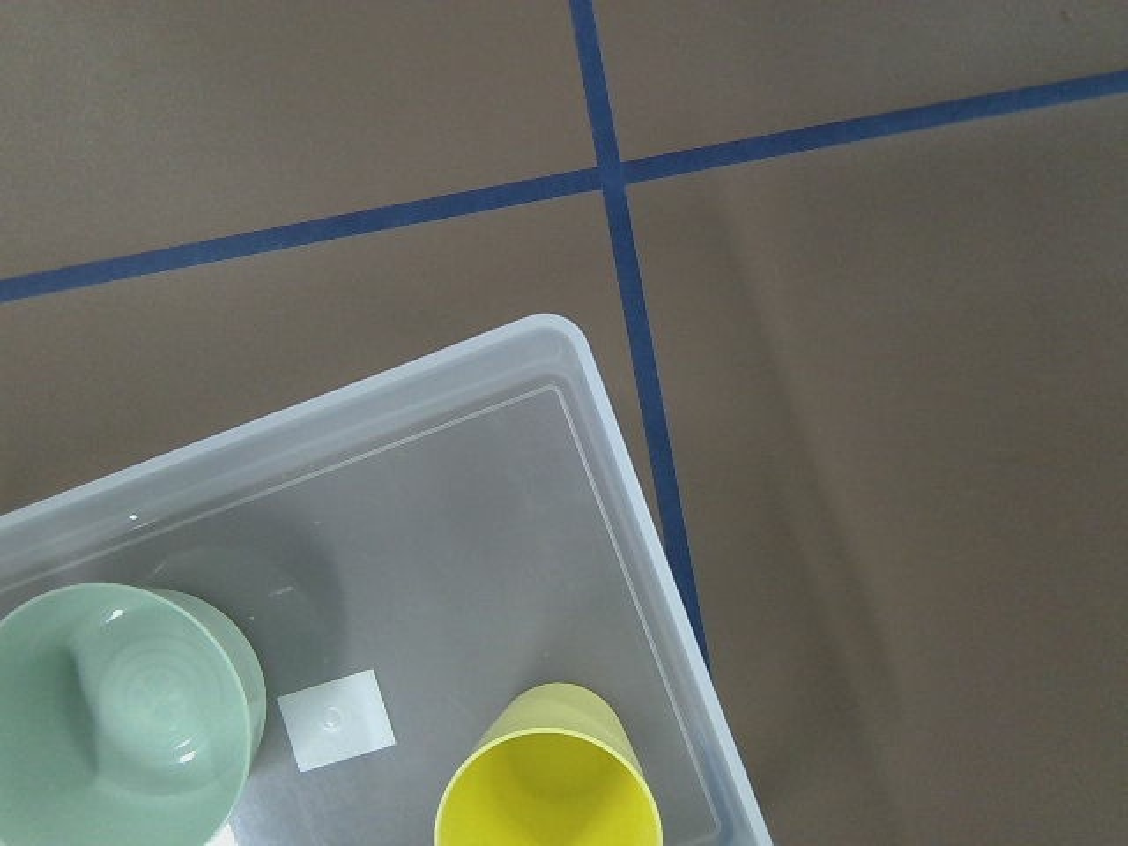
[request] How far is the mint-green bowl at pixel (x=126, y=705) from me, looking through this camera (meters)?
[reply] It's 0.361 m away.
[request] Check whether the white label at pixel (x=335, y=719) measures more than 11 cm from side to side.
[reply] No.
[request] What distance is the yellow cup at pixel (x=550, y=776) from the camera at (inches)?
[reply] Close to 13.8 in.
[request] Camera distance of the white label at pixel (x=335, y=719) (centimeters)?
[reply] It's 36.3 cm away.
